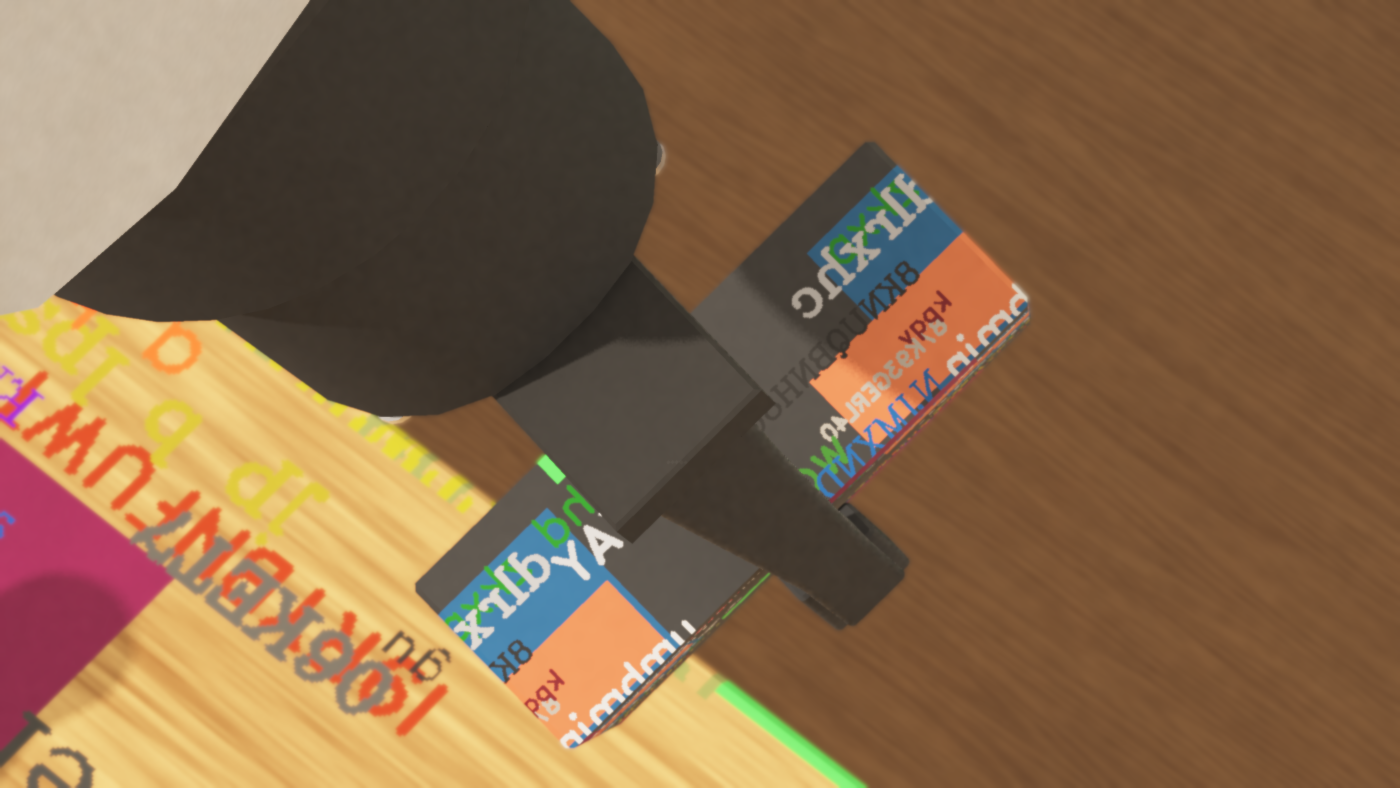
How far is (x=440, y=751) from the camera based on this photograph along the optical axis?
1.033m

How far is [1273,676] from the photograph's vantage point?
1.799 m

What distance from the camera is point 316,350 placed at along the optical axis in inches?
21.46

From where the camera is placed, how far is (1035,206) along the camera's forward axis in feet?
6.200

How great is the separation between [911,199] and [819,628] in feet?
3.837

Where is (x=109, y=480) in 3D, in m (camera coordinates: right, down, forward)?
(-0.119, 0.017, 1.062)

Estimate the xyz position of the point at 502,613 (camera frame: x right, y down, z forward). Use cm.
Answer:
(-2.4, 2.7, 64.5)

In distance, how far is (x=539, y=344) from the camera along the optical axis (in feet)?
1.841

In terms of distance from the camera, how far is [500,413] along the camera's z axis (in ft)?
6.060

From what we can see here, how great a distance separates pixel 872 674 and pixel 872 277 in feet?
3.813

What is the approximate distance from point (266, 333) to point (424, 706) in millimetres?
502

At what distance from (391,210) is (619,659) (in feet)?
0.480

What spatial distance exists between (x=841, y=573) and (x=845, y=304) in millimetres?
33

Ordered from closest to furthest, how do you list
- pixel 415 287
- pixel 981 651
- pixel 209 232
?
1. pixel 209 232
2. pixel 415 287
3. pixel 981 651

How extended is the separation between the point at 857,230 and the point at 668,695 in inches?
15.95

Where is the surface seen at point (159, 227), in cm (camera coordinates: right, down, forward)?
(-5.0, -1.6, 49.1)

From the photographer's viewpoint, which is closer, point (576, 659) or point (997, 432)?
point (576, 659)

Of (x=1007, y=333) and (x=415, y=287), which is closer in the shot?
(x=415, y=287)

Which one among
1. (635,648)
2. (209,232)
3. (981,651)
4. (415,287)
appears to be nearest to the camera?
(209,232)

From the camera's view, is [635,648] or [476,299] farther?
[635,648]

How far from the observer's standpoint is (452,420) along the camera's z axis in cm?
184.6

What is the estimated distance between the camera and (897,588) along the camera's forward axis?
5.953 feet

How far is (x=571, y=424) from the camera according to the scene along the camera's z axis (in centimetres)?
56.3
